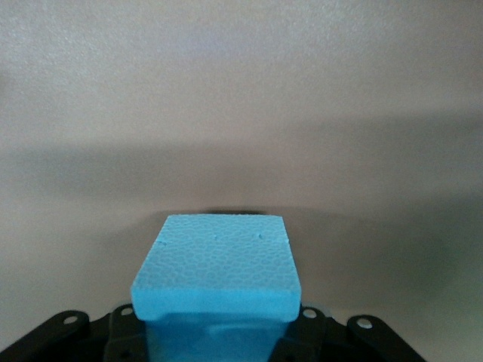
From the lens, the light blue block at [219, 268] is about 10.9 centimeters away.
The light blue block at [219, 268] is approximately 5.8 centimeters in width.
